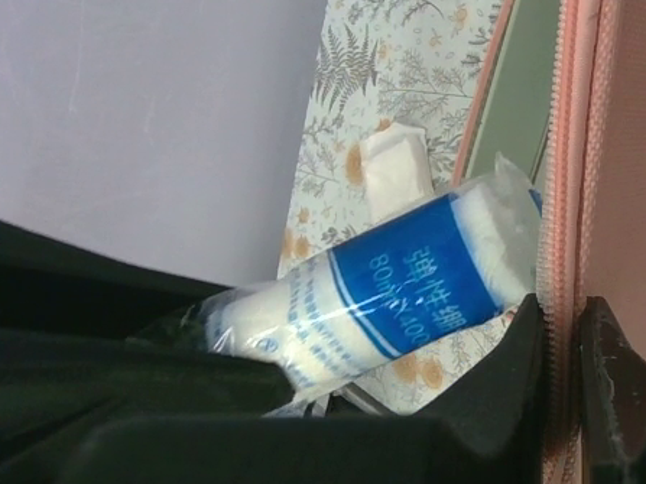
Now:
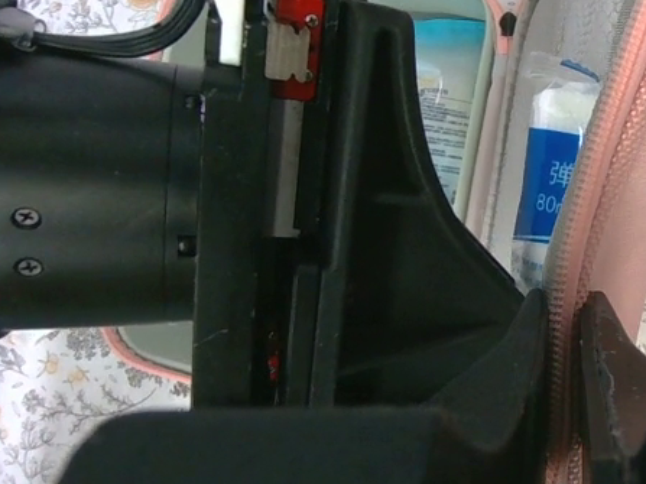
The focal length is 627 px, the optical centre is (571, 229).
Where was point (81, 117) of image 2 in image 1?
moved
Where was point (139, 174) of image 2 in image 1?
moved
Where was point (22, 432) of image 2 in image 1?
hidden
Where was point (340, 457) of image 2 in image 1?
on the gripper
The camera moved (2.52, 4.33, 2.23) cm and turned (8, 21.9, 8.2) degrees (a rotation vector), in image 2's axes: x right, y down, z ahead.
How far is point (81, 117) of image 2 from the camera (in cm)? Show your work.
Same point in image 1: it moved, so can't triangulate
Estimated depth: about 10.9 cm
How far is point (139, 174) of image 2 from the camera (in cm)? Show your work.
Same point in image 1: it moved, so can't triangulate
Estimated depth: about 11.2 cm
